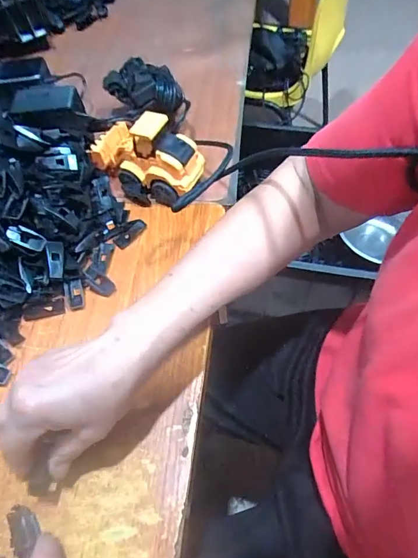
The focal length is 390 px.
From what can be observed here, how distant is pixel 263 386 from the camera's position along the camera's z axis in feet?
1.50

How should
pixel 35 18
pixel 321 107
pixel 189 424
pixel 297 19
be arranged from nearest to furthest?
pixel 189 424 < pixel 35 18 < pixel 321 107 < pixel 297 19

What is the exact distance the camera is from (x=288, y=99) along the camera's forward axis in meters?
1.06

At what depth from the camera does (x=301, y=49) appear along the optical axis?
1.09 m

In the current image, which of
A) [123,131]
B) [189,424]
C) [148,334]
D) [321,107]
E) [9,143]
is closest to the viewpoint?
[148,334]

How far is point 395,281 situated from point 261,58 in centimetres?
96.4

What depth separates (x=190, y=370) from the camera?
1.224 feet

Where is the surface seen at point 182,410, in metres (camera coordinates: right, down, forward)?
(-0.025, 0.122, 0.353)

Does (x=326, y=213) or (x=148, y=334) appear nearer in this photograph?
(x=148, y=334)

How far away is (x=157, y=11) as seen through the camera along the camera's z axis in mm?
826

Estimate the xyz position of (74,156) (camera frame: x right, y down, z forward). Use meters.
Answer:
(-0.160, -0.143, 0.488)

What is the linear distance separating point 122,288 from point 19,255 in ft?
0.37

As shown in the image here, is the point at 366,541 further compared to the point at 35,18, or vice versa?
the point at 35,18

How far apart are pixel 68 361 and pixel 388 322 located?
0.23 m

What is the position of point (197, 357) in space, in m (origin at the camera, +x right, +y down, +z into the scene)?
(-0.011, 0.079, 0.379)

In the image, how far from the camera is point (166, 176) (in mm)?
459

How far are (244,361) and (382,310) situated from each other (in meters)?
0.22

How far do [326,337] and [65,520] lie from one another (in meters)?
0.32

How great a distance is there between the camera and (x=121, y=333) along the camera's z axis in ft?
0.98

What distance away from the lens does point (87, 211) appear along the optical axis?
44.9cm

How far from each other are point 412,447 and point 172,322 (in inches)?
7.22

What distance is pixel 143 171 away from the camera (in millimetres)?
476

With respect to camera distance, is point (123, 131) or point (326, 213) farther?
point (123, 131)
